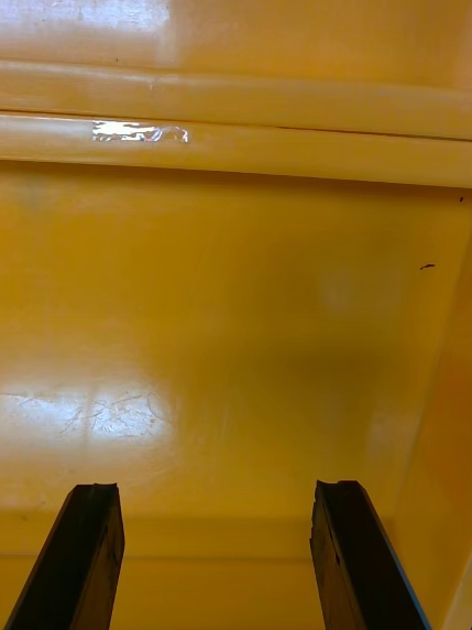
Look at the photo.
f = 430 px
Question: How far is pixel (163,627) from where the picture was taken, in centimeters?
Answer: 27.4 cm

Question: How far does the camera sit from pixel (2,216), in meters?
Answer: 0.205 m

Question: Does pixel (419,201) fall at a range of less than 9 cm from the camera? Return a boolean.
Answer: False

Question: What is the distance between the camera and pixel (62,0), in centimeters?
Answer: 17.1 cm

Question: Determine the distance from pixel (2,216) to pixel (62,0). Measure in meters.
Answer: 0.100 m

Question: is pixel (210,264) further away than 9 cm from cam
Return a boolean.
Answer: True

